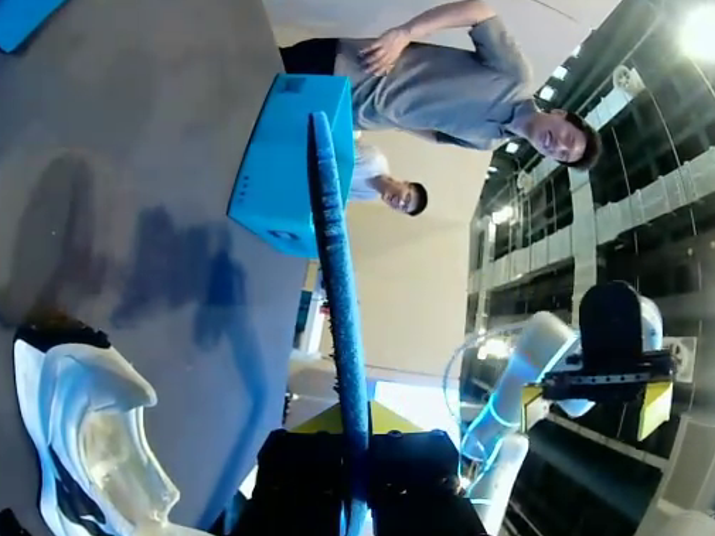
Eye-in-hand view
1. Camera distance of pixel (266, 202) in m? Number only.
0.4
2. Camera distance of pixel (598, 416) in m? Number only.
2.7
3. Camera distance of pixel (436, 259) in m? Number only.
2.7
4. Camera distance of pixel (271, 381) in m? Number only.
0.8
